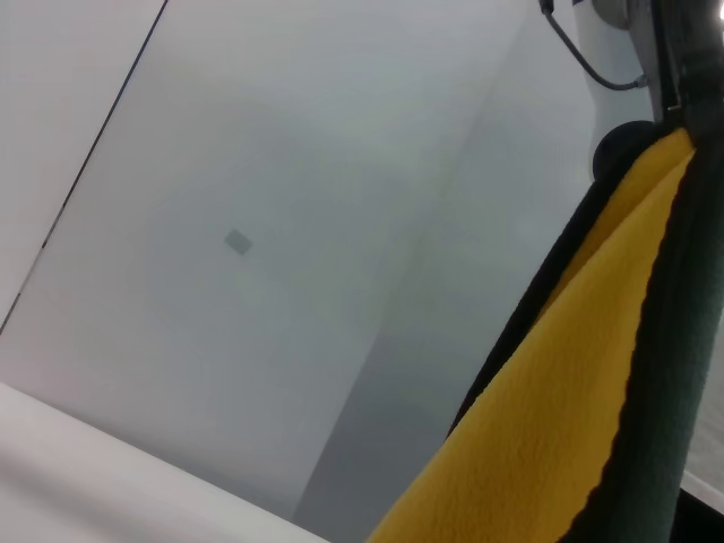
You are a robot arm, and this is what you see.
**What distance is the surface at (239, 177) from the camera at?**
Approx. 815mm

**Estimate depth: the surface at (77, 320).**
Approx. 805mm

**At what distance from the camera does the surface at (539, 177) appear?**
Approx. 858mm

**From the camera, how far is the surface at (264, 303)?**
Approx. 821mm

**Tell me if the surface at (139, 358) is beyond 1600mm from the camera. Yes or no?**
No

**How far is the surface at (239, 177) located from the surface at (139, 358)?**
Approx. 243mm

